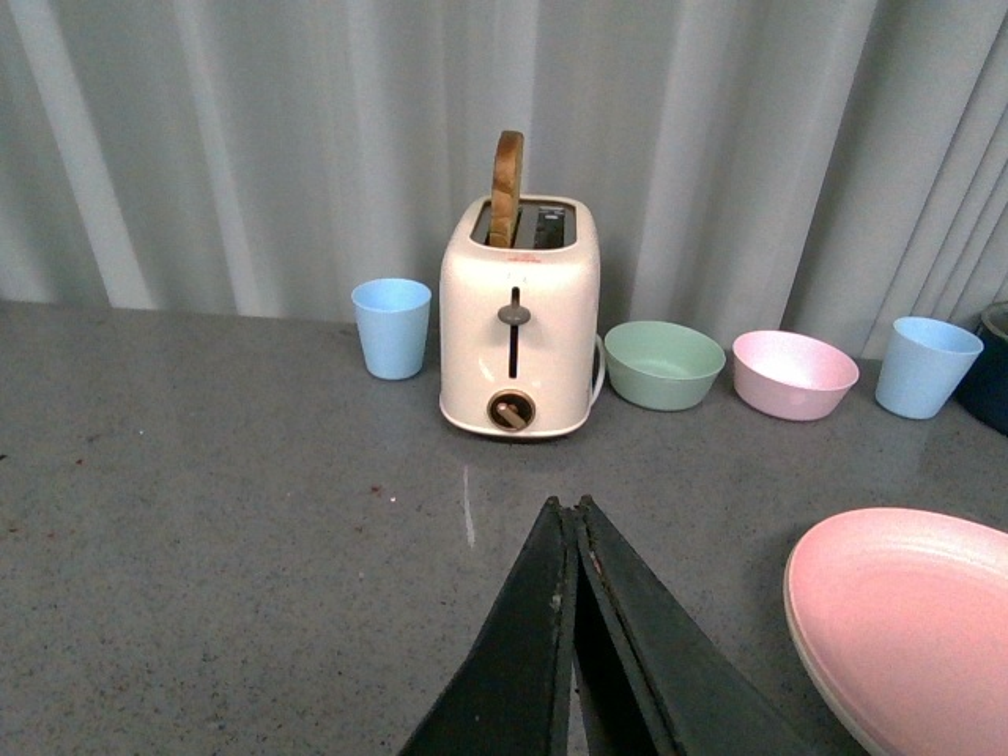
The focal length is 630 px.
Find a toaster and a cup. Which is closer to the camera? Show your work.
Toaster: pixel (520, 303), depth ≈ 47.1 cm
Cup: pixel (930, 355), depth ≈ 58.0 cm
Comparison: 47.1 < 58.0
Answer: toaster
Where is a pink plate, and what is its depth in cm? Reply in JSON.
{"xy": [893, 591], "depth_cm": 41.5}
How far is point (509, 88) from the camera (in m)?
0.61
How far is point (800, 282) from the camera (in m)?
0.73
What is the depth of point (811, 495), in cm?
51.2
